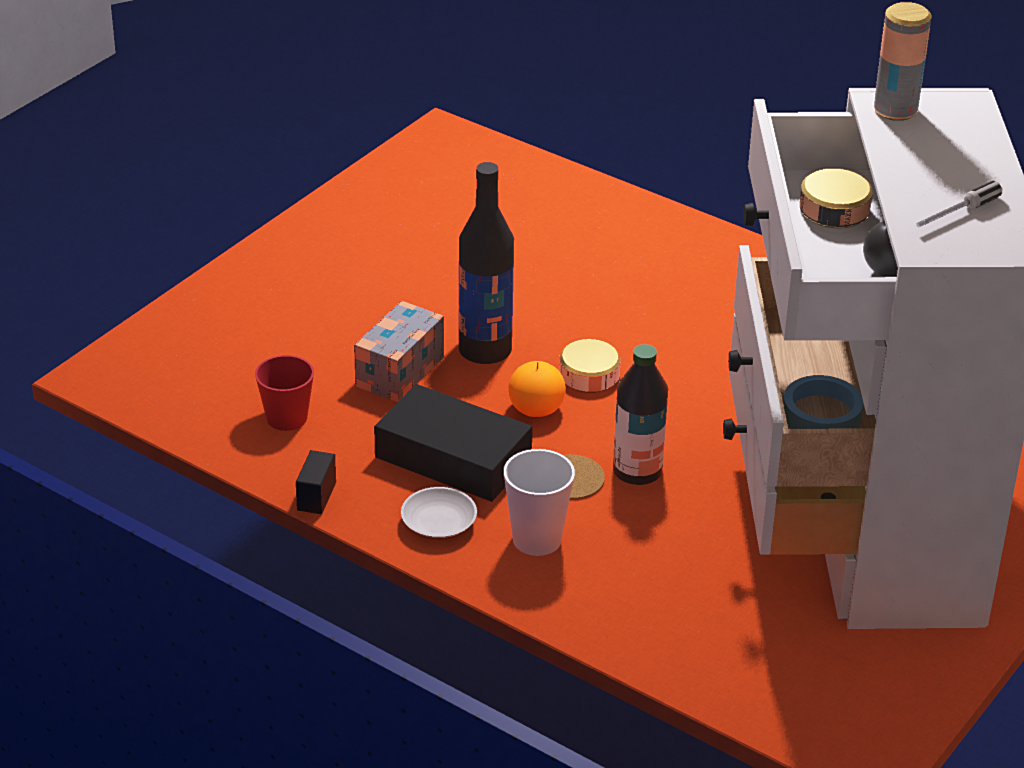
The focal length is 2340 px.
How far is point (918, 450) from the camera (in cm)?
270.4
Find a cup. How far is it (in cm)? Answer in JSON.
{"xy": [285, 390], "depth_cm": 310.7}
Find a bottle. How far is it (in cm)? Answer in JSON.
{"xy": [486, 275], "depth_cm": 319.5}
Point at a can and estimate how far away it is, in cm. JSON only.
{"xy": [835, 198], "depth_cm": 277.7}
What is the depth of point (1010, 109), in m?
5.639
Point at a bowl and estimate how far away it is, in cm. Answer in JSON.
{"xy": [438, 512], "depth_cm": 302.8}
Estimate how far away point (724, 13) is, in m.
5.993
